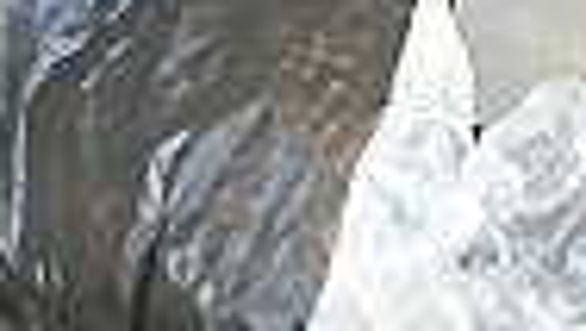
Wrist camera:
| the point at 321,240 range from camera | 13.5 centimeters |
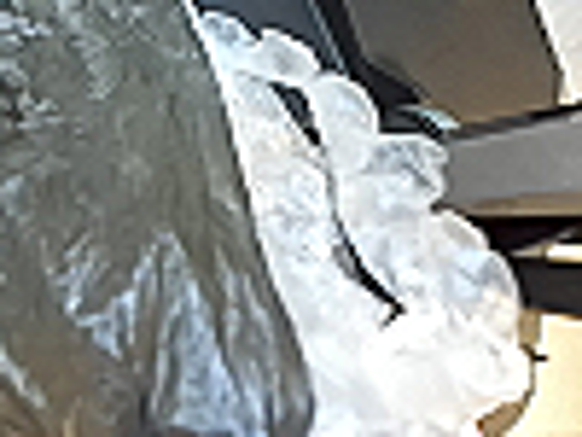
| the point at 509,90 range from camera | 57.4 centimeters |
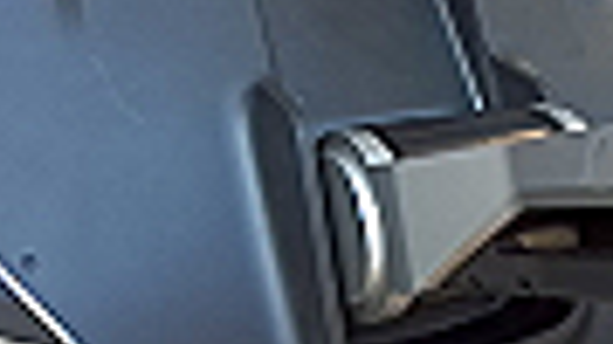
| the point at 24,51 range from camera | 39.9 centimeters |
